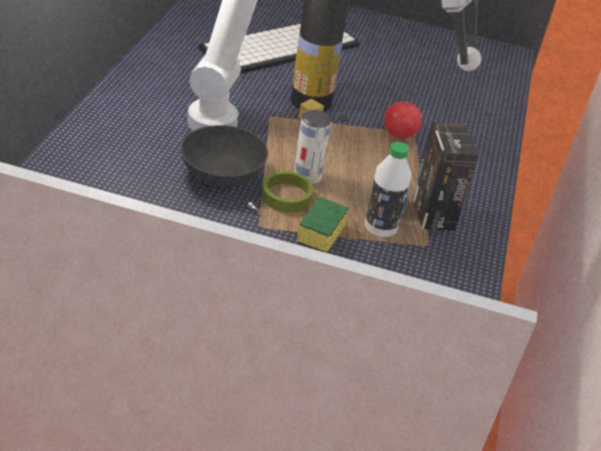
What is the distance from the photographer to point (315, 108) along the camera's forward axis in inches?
67.75

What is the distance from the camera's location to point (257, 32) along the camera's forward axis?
198.2 cm

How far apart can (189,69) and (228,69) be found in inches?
11.14

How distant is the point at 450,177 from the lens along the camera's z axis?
1.446 meters

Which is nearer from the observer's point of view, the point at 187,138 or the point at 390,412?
the point at 390,412

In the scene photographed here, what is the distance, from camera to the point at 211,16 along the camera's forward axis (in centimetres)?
204.5

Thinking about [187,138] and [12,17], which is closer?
[12,17]

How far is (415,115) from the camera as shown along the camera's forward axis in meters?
1.694

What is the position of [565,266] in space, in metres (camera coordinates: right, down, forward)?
(0.578, 0.089, 1.866)

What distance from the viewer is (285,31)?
6.553 ft

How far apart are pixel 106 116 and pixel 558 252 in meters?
1.078

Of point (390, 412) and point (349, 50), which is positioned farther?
point (349, 50)

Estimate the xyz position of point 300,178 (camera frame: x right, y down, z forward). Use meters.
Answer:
(-0.001, -0.085, 1.557)

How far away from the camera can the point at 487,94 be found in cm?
191.9

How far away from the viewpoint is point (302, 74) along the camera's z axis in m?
1.725

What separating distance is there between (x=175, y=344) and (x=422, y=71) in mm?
992

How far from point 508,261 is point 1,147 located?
67.60 inches
